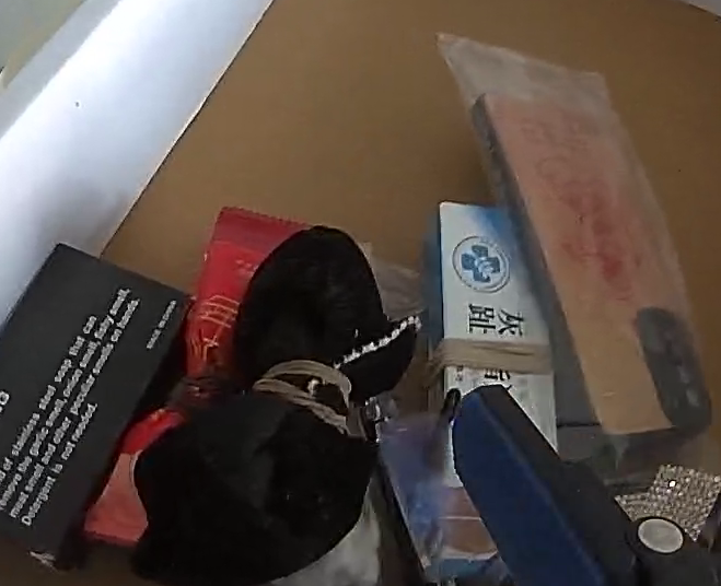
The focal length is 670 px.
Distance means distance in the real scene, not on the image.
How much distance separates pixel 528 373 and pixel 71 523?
0.492ft

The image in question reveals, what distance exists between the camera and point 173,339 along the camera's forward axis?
0.694 ft

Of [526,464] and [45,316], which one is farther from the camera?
[45,316]

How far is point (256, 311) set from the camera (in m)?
0.199

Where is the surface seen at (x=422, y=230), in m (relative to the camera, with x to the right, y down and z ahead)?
(0.027, -0.026, 0.291)

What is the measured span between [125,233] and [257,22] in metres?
0.154

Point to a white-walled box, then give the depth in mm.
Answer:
[91, 59], 233 mm

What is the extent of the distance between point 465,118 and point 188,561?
0.800 ft

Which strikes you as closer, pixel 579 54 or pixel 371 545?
pixel 371 545

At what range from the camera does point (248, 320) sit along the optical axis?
0.655 ft

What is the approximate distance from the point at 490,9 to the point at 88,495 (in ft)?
1.096

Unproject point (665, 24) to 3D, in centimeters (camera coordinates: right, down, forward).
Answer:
(20.6, -15.9, 38.0)

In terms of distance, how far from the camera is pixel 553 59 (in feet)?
1.153

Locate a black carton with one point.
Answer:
(58, 398)

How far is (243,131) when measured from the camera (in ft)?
1.040

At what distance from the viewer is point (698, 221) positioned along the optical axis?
0.303 m

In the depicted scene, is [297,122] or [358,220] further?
[297,122]

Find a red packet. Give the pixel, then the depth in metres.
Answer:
(233, 256), 0.226 metres

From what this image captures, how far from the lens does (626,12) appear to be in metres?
0.381

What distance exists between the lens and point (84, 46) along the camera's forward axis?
22.8cm
